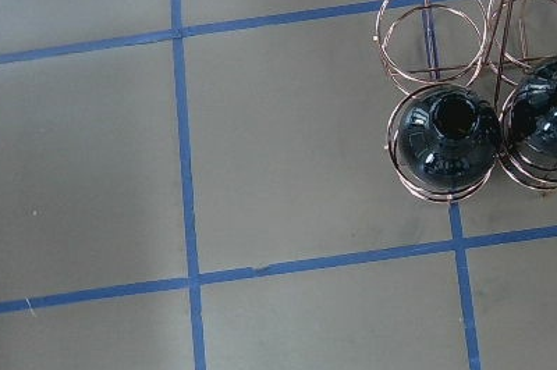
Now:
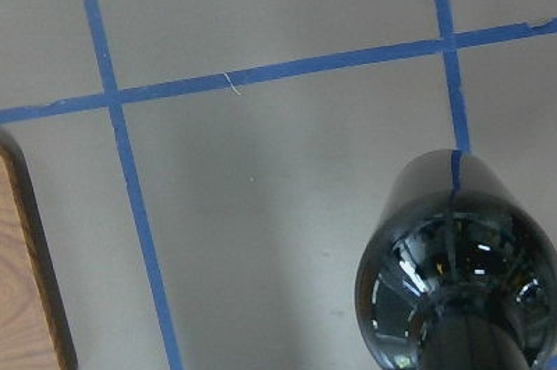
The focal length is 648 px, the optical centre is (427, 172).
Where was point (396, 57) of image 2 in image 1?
[154, 290]
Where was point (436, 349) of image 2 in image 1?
moved
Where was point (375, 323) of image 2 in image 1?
out of view
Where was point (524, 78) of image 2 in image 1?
[248, 308]
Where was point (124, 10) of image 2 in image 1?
out of view
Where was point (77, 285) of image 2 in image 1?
out of view
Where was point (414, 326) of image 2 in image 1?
out of view
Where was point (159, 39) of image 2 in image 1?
out of view
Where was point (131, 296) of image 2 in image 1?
out of view
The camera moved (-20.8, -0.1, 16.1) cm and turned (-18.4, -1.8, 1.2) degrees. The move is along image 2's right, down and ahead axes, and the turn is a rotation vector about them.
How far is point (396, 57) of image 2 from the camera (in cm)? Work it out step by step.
Same point in image 1: (154, 290)
Lens distortion: small
Without the rotation = (154, 290) rotated by (18.4, 1.8, -1.2) degrees = (180, 85)
Disparity in x = 180 - 396 = -216 px
Pixels from centre = 180 - 427 = -247 px
Depth = (focal length × move right - pixels from centre × move ahead) / disparity = (648 × (-20.8) - (-247) × 16.1) / (-216) = (-13478.4 - (-3976.7)) / (-216) = -9501.7 / (-216) = 44.0 cm
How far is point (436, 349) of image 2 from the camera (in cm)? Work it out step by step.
Same point in image 1: it moved, so can't triangulate
Depth by eye ≈ 15.6 cm
